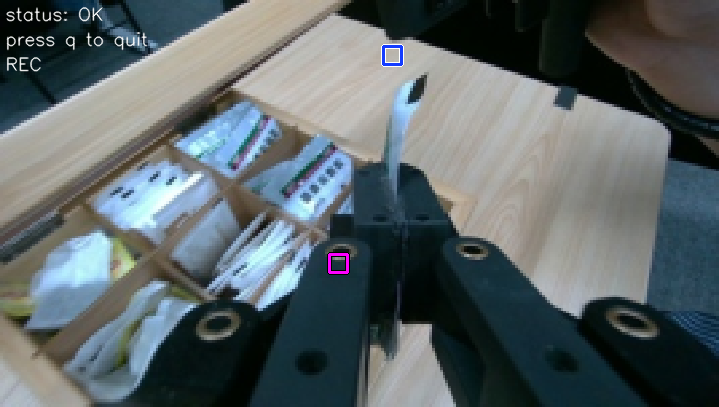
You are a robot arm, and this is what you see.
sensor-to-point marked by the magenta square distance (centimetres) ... 7.3
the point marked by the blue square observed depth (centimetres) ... 49.3
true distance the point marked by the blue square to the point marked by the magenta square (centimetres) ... 47.3
